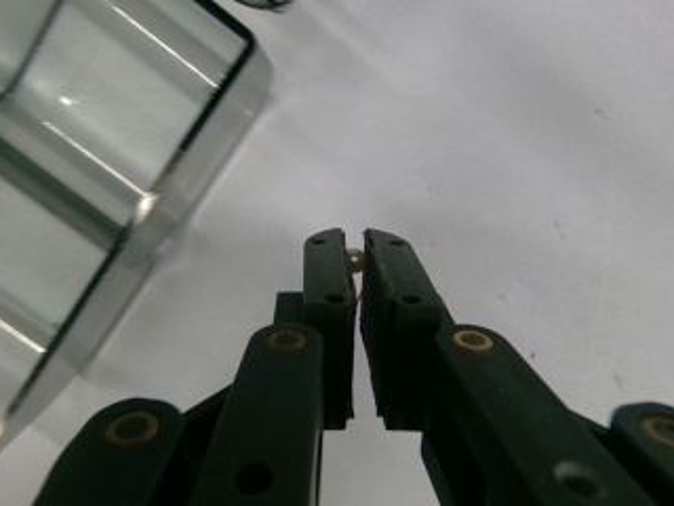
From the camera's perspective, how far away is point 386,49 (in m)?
0.125

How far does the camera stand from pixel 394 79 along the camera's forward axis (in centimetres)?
12.6

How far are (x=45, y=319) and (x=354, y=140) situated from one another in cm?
11.3

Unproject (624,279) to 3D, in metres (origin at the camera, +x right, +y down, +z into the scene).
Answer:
(0.085, 0.008, 0.140)

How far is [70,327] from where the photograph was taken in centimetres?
9.6

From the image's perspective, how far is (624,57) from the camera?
0.410 ft

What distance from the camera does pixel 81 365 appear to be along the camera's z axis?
14.5 centimetres

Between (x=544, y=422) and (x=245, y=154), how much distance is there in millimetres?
104

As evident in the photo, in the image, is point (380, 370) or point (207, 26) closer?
point (380, 370)

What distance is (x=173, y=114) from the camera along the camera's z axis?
12.7cm

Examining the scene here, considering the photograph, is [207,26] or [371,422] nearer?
[207,26]

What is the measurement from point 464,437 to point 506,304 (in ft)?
0.288

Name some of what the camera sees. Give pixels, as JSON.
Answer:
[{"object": "tiny bead", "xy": [354, 258]}]

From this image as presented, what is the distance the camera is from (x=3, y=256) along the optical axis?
137mm

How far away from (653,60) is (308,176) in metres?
0.097

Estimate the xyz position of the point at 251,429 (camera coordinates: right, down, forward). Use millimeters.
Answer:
(-10, 20, 52)

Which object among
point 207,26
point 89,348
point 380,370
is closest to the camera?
point 380,370

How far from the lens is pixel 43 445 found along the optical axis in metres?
0.155
